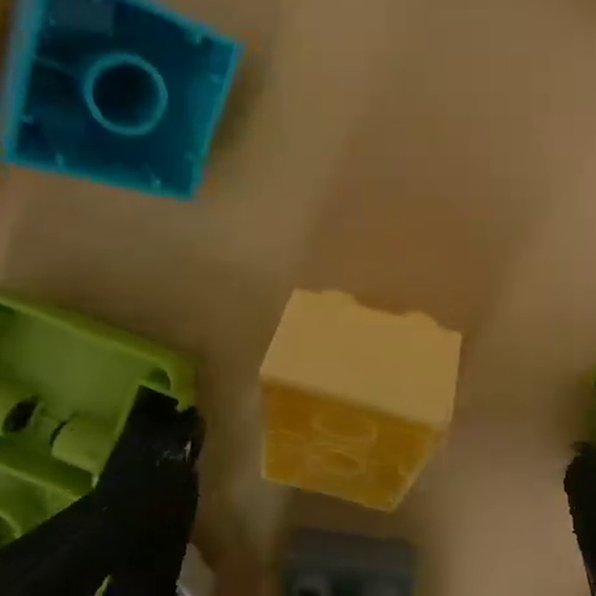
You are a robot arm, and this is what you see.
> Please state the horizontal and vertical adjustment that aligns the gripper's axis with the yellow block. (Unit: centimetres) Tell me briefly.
0.3 centimeters to the left and 1.8 centimeters up, roughly.
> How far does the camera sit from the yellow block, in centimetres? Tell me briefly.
Close to 8.7 centimeters.
